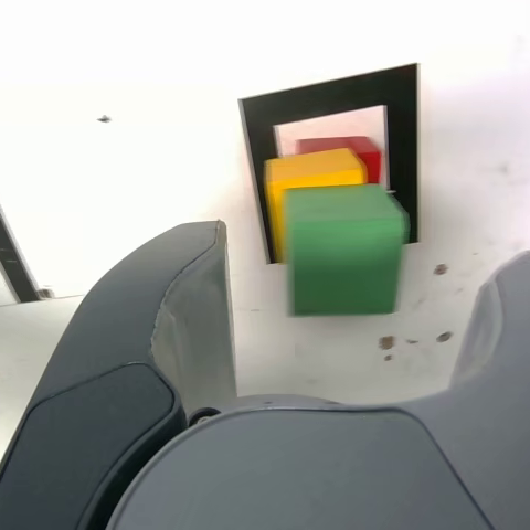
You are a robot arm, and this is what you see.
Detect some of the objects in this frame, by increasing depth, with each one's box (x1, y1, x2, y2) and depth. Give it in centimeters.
yellow cube: [265, 148, 367, 263], 18.7 cm
red cube: [296, 136, 382, 184], 22.3 cm

